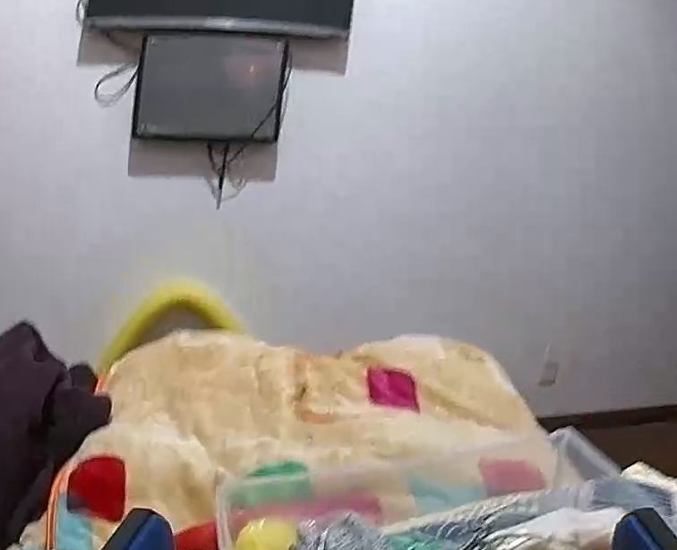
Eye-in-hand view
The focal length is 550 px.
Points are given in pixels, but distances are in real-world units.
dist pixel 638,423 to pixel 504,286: 3.3 ft
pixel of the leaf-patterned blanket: No leaf-patterned blanket visible
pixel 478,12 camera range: 5.2 ft
